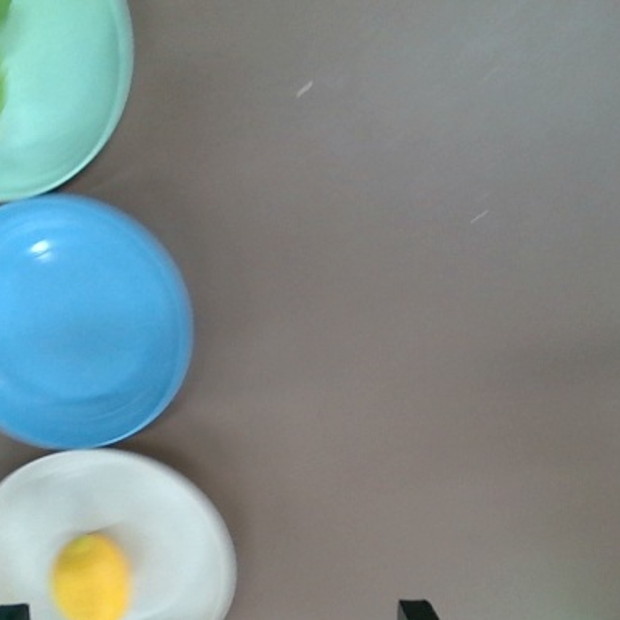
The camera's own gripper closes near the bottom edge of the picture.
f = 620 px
To center the blue plate at (x=61, y=309) on the tool axis, the gripper moves 138 millimetres to the left and 83 millimetres up.
Ignoring sideways offset, the yellow lemon at (x=89, y=571) is ahead of the fingertips along the approach axis by 331 millimetres.
The side of the gripper that the yellow lemon at (x=89, y=571) is on is the left.
Ignoring sideways offset, the blue plate at (x=61, y=309) is ahead of the fingertips along the approach axis by 335 millimetres.
